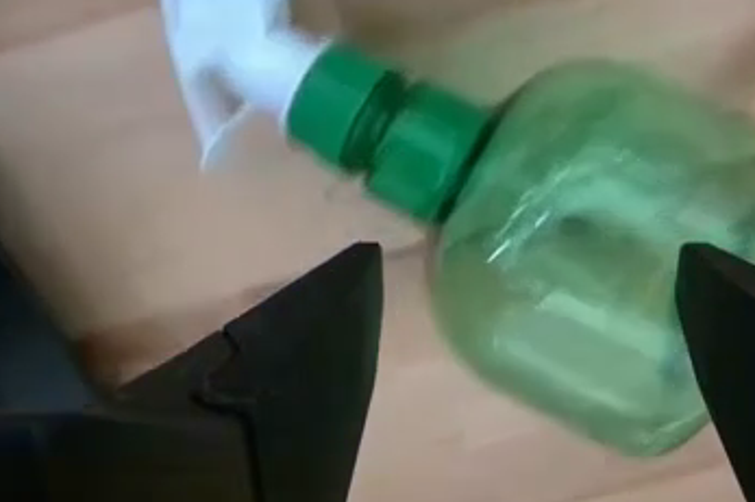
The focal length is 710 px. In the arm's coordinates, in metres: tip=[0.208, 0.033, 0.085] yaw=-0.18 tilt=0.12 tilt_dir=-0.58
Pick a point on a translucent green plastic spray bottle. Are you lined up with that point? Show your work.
Translucent green plastic spray bottle: at (564, 183)
Going straight down, the gripper lands at: (493, 161)
Error right in the image ≈ 0.015 m
Error up in the image ≈ -0.003 m
Image right, in the arm's axes = (cos(yaw), sin(yaw)) = (cos(-0.18), sin(-0.18)) = (0.984, -0.179)
Image up, in the arm's axes = (-sin(yaw), cos(yaw)) = (0.179, 0.984)
Move = error right × image right + error up × image up = 0.015 × (0.984, -0.179) + (-0.003) × (0.179, 0.984) = (0.014, -0.006) m
Goal = tip + move = (0.208, 0.033) + (0.014, -0.006) = (0.222, 0.027) m
Distance to move = √(0.014² + (-0.006)²) = 0.015 m
Lined up (within 0.02 m)? 0.015 < 0.02, so yes
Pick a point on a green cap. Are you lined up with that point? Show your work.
Green cap: at (386, 127)
Going straight down, the gripper lands at: (493, 161)
Error right in the image ≈ -0.024 m
Error up in the image ≈ 0.002 m
Image right, in the arm's axes = (cos(yaw), sin(yaw)) = (cos(-0.18), sin(-0.18)) = (0.984, -0.179)
Image up, in the arm's axes = (-sin(yaw), cos(yaw)) = (0.179, 0.984)
Move = error right × image right + error up × image up = -0.024 × (0.984, -0.179) + 0.002 × (0.179, 0.984) = (-0.023, 0.006) m
Goal = tip + move = (0.208, 0.033) + (-0.023, 0.006) = (0.185, 0.039) m
Distance to move = √((-0.023)² + 0.006²) = 0.024 m
Lined up (within 0.02 m)? 0.024 ≥ 0.02, so no
